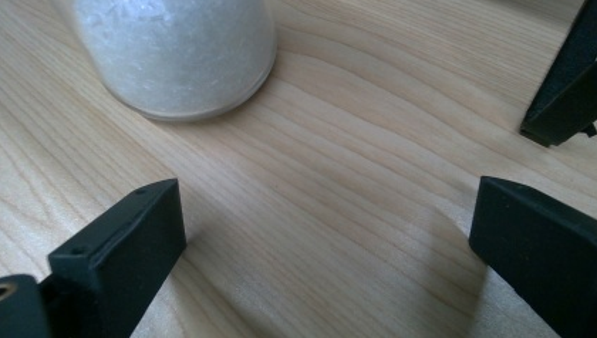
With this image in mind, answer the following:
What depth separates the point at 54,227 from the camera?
0.357 feet

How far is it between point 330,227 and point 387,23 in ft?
0.376

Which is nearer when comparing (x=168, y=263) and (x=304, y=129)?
(x=168, y=263)

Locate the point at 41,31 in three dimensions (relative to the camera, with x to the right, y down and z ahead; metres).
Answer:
(-0.131, -0.070, 0.156)

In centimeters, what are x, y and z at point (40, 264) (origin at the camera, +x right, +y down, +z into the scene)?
(-8.7, 3.2, 10.3)

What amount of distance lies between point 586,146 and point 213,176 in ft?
0.492

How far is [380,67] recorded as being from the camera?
0.145 m

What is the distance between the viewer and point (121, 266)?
59mm

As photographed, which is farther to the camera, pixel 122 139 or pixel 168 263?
pixel 122 139

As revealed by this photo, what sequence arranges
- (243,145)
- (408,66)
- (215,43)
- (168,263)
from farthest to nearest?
(408,66) > (243,145) > (215,43) > (168,263)

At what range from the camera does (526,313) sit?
0.318ft

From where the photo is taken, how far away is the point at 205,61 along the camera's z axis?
10.4 cm

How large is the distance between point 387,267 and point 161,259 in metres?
0.070

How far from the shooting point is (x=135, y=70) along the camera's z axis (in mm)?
101

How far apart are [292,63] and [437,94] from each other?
6.8 centimetres

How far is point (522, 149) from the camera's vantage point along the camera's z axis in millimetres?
124

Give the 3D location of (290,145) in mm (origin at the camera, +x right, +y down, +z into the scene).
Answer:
(-3, -9, 125)

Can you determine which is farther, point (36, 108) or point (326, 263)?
point (36, 108)

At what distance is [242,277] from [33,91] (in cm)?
12.9

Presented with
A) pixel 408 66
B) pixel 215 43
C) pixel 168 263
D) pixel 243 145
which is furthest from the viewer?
pixel 408 66

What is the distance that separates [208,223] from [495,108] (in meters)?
0.129

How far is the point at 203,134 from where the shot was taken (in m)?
0.128

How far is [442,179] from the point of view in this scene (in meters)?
0.118
